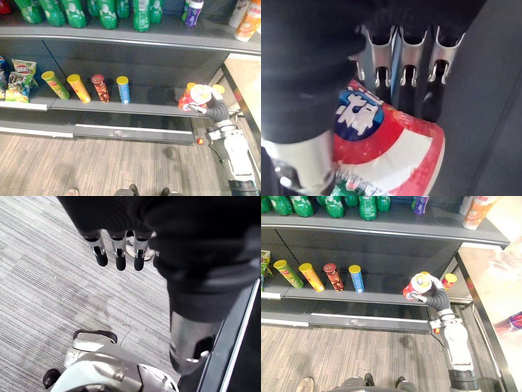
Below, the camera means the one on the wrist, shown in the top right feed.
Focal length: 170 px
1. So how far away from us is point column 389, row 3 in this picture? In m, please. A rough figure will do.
approx. 0.06 metres
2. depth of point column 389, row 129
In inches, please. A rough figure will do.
approx. 3 inches
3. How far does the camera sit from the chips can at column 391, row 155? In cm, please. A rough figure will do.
approx. 8 centimetres
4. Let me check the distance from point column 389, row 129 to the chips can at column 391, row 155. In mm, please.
approx. 13 millimetres
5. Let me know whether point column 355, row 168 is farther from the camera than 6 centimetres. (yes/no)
yes
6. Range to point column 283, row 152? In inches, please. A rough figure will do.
approx. 2 inches
